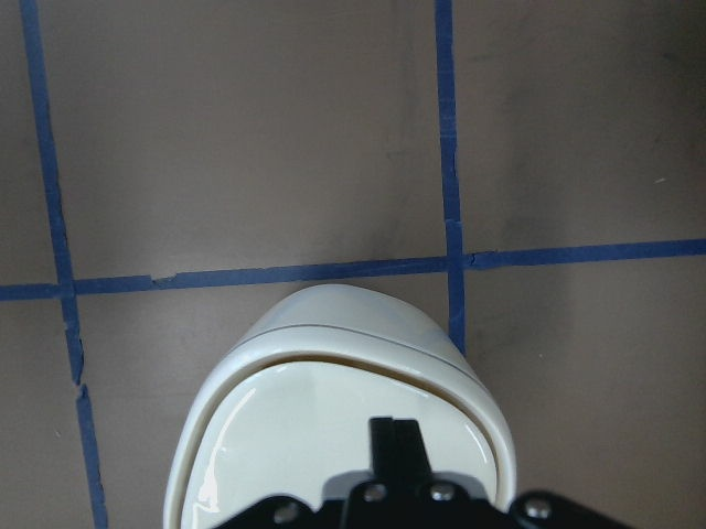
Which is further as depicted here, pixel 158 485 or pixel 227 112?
pixel 158 485

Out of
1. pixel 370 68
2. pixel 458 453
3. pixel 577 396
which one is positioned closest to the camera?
pixel 458 453

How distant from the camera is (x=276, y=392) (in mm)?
182

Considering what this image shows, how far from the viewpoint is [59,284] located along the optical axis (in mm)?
319

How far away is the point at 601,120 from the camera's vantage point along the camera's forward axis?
0.985 feet

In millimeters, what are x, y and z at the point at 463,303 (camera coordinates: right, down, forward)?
(65, 26, 318)

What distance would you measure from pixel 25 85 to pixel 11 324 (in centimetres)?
14.8

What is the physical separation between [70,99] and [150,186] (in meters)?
0.068

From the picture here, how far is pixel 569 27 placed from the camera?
292 millimetres

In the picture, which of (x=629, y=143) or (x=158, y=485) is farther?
(x=158, y=485)

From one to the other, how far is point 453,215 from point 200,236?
0.511 ft

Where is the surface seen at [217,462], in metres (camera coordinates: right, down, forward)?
(-0.052, 0.074, 0.186)

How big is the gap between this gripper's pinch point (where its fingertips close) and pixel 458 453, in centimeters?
3.9

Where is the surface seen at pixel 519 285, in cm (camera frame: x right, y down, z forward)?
(9.9, 1.5, 31.6)

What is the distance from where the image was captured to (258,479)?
188 millimetres

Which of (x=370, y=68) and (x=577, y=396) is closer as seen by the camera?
(x=370, y=68)

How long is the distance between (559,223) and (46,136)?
313 millimetres

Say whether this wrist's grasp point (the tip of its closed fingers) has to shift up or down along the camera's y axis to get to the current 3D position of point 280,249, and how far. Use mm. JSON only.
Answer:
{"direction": "up", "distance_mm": 67}

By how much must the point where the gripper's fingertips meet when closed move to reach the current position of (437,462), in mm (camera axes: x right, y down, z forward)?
(18, 14, 28)

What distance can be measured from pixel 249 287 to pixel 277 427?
0.146 m

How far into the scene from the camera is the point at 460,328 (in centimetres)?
32.1

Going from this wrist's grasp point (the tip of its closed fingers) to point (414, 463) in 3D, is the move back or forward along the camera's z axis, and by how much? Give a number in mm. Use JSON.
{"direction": "back", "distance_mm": 31}

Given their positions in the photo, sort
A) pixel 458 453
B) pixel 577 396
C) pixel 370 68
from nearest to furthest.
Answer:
pixel 458 453, pixel 370 68, pixel 577 396

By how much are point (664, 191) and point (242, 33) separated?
10.53 inches

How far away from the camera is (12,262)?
317 millimetres

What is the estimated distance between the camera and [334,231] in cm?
31.2

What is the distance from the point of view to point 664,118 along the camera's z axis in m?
0.300
